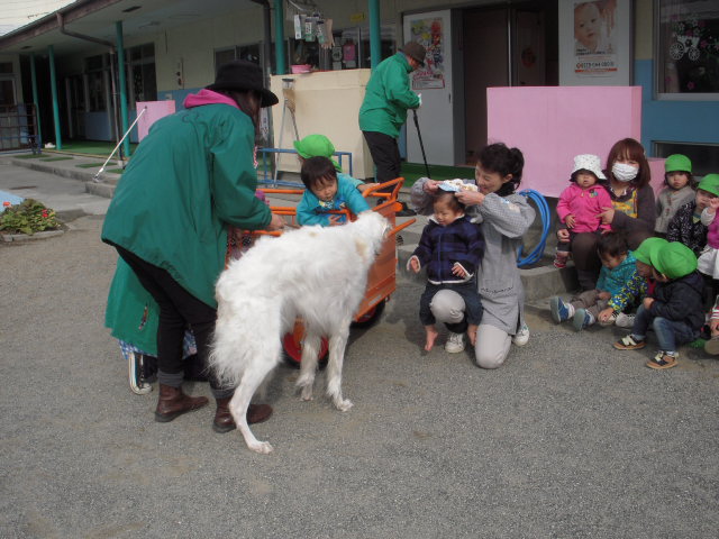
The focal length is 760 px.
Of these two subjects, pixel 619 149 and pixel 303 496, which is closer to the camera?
pixel 303 496

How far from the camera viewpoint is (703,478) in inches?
134

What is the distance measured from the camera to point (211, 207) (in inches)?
152

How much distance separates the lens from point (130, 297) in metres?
4.36

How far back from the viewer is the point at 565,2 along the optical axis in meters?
9.69

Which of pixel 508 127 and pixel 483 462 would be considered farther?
pixel 508 127

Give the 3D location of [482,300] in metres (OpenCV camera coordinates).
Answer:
(0.82, 0.21, 5.01)

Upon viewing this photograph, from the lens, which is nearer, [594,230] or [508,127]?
[594,230]

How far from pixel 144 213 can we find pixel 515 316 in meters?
2.50

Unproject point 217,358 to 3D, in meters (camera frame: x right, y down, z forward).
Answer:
(-0.71, 0.44, 3.75)

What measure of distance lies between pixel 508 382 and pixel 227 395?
5.59 ft

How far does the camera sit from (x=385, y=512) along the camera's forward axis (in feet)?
10.6

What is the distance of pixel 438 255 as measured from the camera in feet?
16.1

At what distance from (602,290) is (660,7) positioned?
4599mm

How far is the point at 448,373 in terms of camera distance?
4773mm

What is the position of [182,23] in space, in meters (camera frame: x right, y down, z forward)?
(-4.46, -6.21, 19.03)

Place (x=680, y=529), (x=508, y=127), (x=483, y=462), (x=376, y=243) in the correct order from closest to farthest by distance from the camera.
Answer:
(x=680, y=529) → (x=483, y=462) → (x=376, y=243) → (x=508, y=127)

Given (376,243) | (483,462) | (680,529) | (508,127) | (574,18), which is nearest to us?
(680,529)

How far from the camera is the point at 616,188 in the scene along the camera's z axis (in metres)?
5.81

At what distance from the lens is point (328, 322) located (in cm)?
418

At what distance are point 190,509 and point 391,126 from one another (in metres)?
5.97

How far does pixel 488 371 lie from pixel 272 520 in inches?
78.5

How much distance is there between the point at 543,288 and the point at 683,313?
161cm
